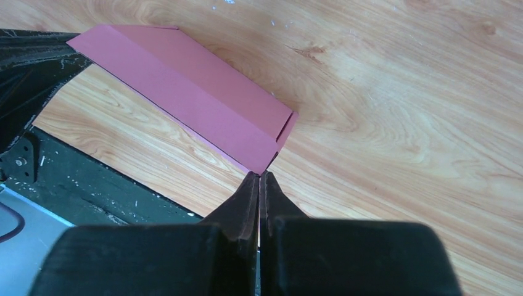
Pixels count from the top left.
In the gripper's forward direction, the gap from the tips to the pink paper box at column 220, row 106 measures 3.0 cm.
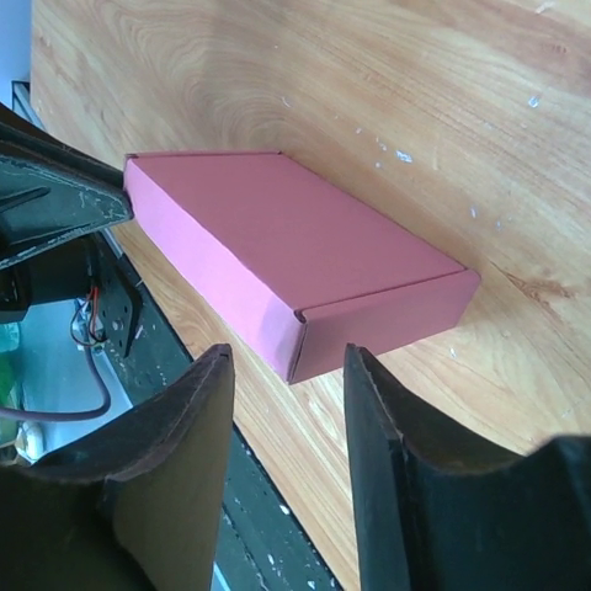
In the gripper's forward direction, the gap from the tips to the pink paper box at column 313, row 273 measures 2.9 cm.
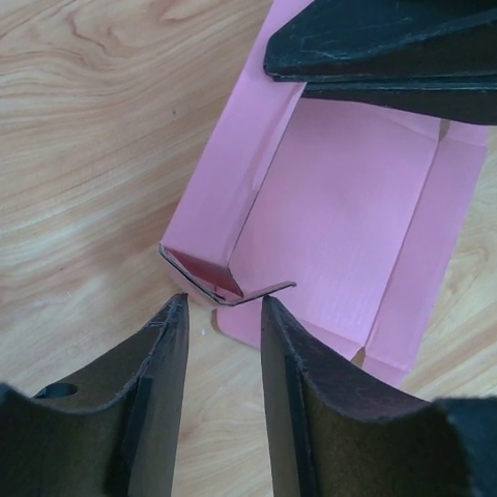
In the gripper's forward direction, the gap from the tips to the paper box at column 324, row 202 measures 8.6 cm.
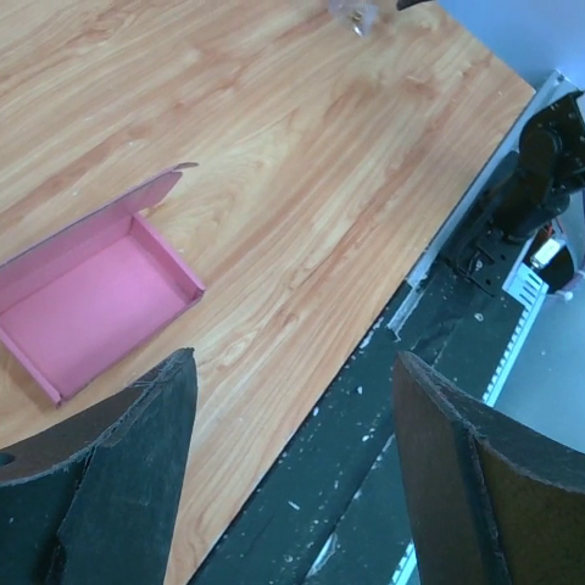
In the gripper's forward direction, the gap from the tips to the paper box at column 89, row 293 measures 16.4 cm.
